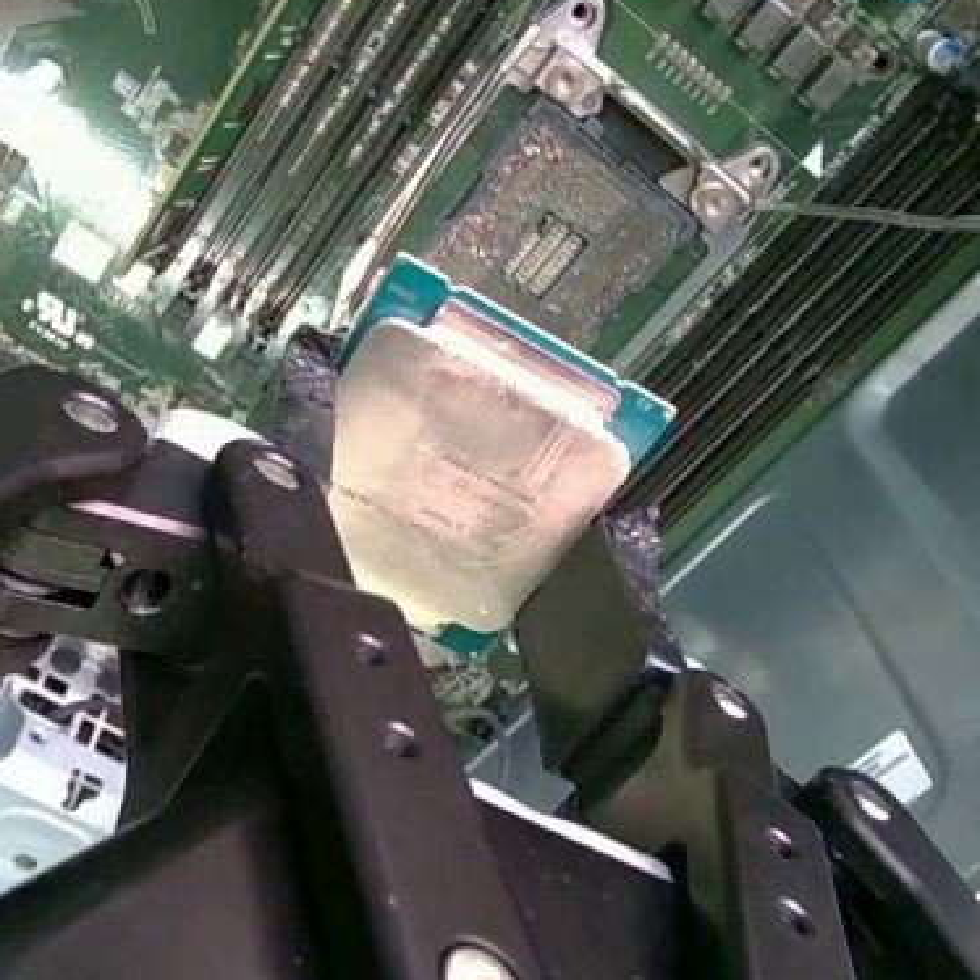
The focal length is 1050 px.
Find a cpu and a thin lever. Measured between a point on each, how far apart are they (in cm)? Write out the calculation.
Cpu: at (475, 478), depth ≈ 14.5 cm
Thin lever: at (884, 216), depth ≈ 24.8 cm
Offset in the image plane ≈ 13.1 cm
Depth offset = 24.8 - 14.5 = 10.3 cm
Total distance = √(offset in the image plane² + depth offset²) = √(13.1² + 10.3²) = 16.7 cm
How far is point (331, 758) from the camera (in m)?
0.07
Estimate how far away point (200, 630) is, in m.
0.11
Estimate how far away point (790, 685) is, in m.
0.24
